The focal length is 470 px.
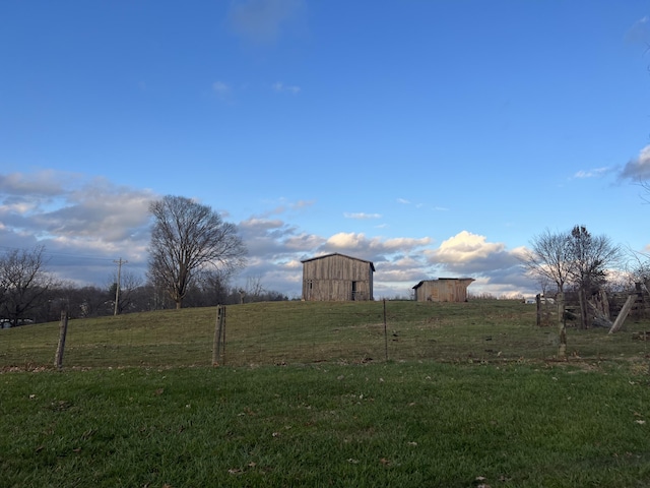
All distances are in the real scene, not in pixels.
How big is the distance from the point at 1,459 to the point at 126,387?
3.22 metres

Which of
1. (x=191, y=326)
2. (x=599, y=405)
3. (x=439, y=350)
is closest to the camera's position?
(x=599, y=405)

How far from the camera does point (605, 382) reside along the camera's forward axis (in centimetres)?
871

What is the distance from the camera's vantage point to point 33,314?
7269 centimetres

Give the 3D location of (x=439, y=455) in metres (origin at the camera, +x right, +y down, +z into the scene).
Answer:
(1.29, 2.39, 5.24)

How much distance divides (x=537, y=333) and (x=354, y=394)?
1544cm

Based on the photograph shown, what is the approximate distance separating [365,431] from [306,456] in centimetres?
122

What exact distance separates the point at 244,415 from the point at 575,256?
6321cm

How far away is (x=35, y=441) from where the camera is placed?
5.56m

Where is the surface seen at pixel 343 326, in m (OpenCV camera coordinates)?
(1.24, 5.45, 30.61)

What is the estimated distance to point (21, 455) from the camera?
5.16 meters

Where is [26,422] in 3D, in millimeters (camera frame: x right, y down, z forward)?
(-4084, 2442, 6371)

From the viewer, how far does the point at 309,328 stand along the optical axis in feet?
97.7

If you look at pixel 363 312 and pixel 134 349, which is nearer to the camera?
pixel 134 349

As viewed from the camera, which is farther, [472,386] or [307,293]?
[307,293]

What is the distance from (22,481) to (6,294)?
250 feet

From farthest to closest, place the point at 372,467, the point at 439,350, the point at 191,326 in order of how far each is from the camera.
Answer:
the point at 191,326 → the point at 439,350 → the point at 372,467

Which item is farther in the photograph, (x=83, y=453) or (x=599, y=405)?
(x=599, y=405)

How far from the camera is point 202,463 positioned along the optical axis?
493 cm

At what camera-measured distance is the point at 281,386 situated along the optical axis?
8547 millimetres

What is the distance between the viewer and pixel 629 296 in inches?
842

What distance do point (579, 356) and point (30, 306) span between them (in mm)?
75902

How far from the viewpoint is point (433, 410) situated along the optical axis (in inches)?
280
